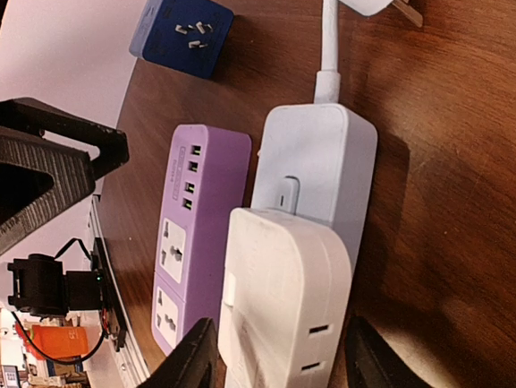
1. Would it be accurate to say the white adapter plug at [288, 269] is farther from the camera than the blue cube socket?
no
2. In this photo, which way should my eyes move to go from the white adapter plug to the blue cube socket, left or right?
left
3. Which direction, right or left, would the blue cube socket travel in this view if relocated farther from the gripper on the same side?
left
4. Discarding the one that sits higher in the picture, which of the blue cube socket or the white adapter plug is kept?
the white adapter plug
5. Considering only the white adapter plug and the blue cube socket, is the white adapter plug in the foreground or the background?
the foreground
